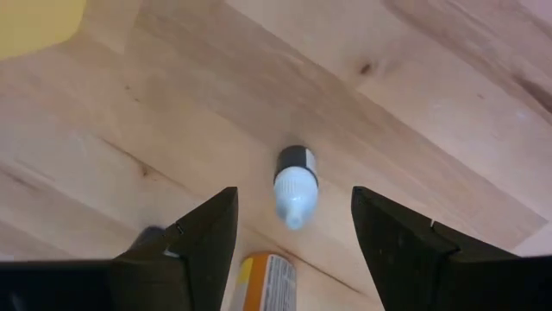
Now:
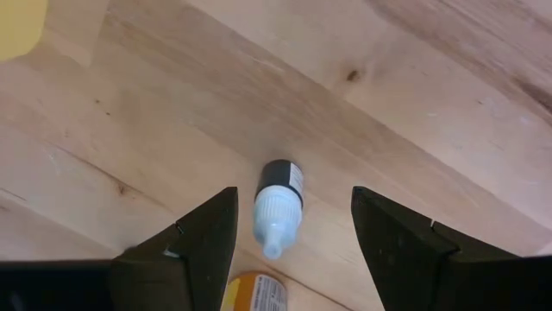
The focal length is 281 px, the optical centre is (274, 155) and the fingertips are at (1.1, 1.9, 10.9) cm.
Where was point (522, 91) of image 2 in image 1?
[521, 87]
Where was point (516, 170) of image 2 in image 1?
[513, 161]
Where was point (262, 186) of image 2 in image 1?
[281, 167]
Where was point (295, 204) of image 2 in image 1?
[312, 183]
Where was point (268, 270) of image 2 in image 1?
[279, 251]
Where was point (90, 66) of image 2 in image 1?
[123, 54]
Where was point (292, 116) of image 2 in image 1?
[309, 104]
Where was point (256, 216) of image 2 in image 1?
[277, 194]
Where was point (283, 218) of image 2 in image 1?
[303, 194]
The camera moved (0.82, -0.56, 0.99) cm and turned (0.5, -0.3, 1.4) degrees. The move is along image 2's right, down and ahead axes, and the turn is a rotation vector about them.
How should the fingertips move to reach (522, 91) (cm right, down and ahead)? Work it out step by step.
Match in image 1: (521, 87)
Lens distortion: small
Without the rotation = (521, 87) rotated by (-0.5, 0.3, -1.4) degrees = (521, 83)
Shift in y = 83 - 91 = -8 px, too small to triangulate
Estimated depth ≈ 10.5 cm
Right of the camera = (x - centre x) · depth / focal length = (522 - 274) · 10.5 / 281 = 9.3 cm
Down from the camera = (y - centre y) · depth / focal length = (91 - 155) · 10.5 / 281 = -2.4 cm
Offset = (right, down, depth) - fingertips = (9.3, -2.4, 10.5) - (1.1, 1.9, 10.9) = (8.2, -4.3, -0.4) cm
Between the fingers? no
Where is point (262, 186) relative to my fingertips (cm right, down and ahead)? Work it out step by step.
Match in image 1: (281, 167)
Lens distortion: small
Without the rotation = (281, 167) rotated by (-0.5, 0.3, -1.4) degrees = (283, 169)
Shift in x = 283 - 262 = 21 px
Pixels from centre = 283 - 274 = 9 px
Depth = (focal length · move right - pixels from centre · move ahead) / shift = (281 · 0.82 - 9 · 0.99) / 21 = (230.42 - 8.91) / 21 = 221.51 / 21 = 10.5 cm
Right of the camera = (x - centre x) · depth / focal length = (262 - 274) · 10.5 / 281 = -0.4 cm
Down from the camera = (y - centre y) · depth / focal length = (186 - 155) · 10.5 / 281 = 1.2 cm
Offset = (right, down, depth) - fingertips = (-0.4, 1.2, 10.5) - (1.1, 1.9, 10.9) = (-1.5, -0.7, -0.4) cm
Between the fingers? yes
